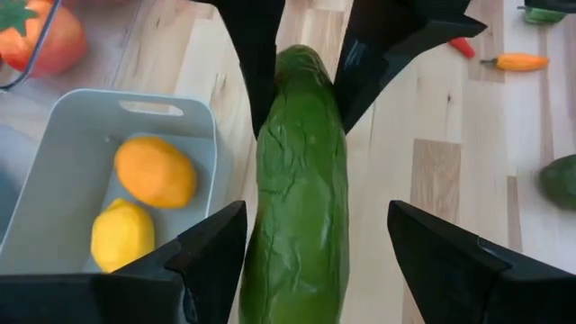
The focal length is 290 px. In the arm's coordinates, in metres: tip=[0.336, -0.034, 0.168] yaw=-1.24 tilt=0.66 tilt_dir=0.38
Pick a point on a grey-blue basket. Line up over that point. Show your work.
Grey-blue basket: pixel (54, 180)
Where the gripper would land: (317, 215)
Gap right in the image ≈ -0.211 m
Gap up in the image ≈ 0.046 m
Image right, in the arm's axes = (cos(yaw), sin(yaw)) = (cos(-1.24), sin(-1.24)) = (0.325, -0.946)
Image up, in the arm's axes = (-sin(yaw), cos(yaw)) = (0.946, 0.325)
Move = gap right × image right + gap up × image up = -0.211 × (0.325, -0.946) + 0.046 × (0.946, 0.325) = (-0.025, 0.215) m
New position = tip + move = (0.336, -0.034) + (-0.025, 0.215) = (0.311, 0.181) m
Length of the move = √((-0.025)² + 0.215²) = 0.216 m
Lined up already (within 0.02 m)? 0.216 ≥ 0.02, so no
